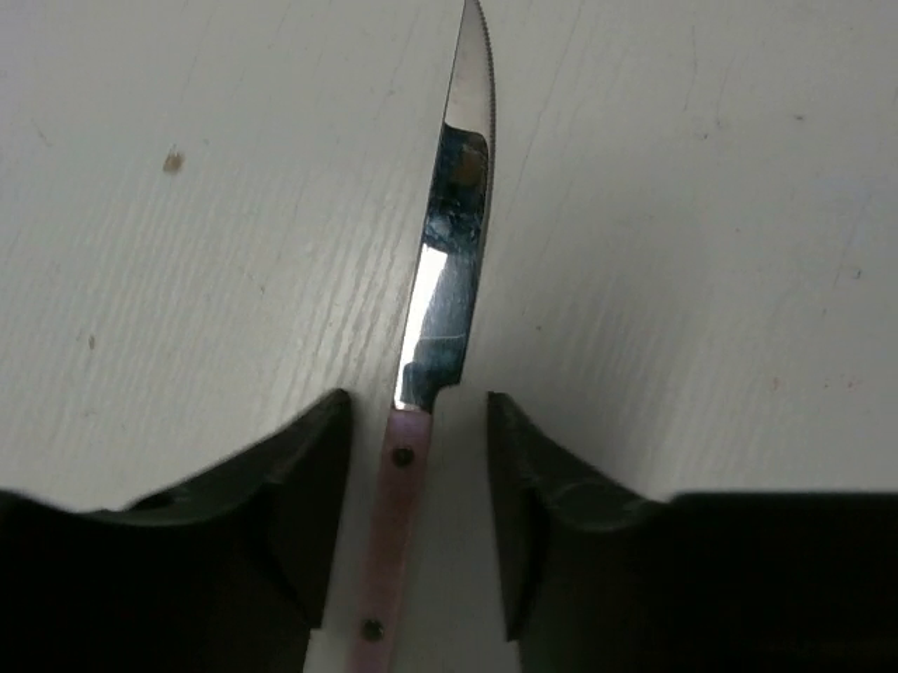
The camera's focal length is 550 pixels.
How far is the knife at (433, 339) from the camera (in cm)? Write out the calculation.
Real size ≈ 1.7 cm
Endpoints: (404, 334), (466, 346)
Size in pixels = sqrt((466 - 404)^2 + (346 - 334)^2) = 63 px
Depth = focal length * real size / size in pixels = 550 * 1.7 / 63 = 14.8 cm
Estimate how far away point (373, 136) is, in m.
0.152
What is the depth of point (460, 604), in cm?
14.5
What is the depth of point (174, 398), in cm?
14.8
